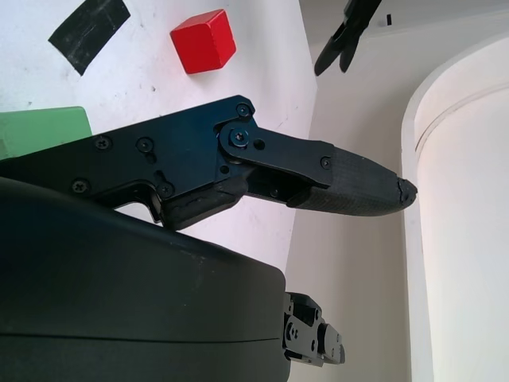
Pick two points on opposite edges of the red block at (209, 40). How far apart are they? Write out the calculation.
Real span ≈ 6.0 cm
Edge pixels: (177, 51), (231, 34)
Apparent span = √((231 − 177)² + (51 − 34)²) = 57 px
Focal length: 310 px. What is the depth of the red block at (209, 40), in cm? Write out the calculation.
Distance = focal length × real span ÷ apparent span = 310 × 6.0 ÷ 57 = 32.6 cm
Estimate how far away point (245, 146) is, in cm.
8.8
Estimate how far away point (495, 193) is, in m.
0.765
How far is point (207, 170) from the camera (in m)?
0.083
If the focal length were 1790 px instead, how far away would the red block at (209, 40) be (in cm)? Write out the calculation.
Distance = focal length × real span ÷ apparent span = 1790 × 6.0 ÷ 57 = 188.4 cm
